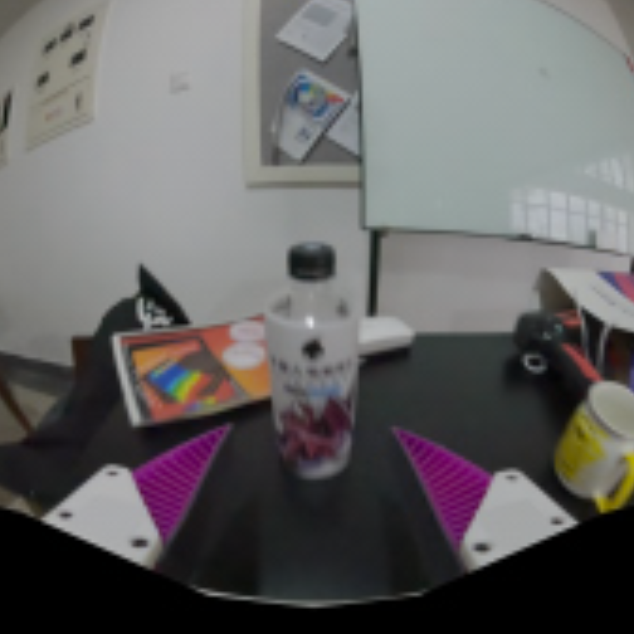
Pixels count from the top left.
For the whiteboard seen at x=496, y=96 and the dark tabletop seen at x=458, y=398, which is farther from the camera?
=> the whiteboard
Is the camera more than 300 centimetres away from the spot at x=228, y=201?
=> no
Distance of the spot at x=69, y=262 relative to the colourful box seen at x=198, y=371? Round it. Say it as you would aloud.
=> one hundred thirty-eight centimetres
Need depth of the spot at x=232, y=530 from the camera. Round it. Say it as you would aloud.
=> twenty-one centimetres
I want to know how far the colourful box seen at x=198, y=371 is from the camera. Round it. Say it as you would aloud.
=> thirty-nine centimetres
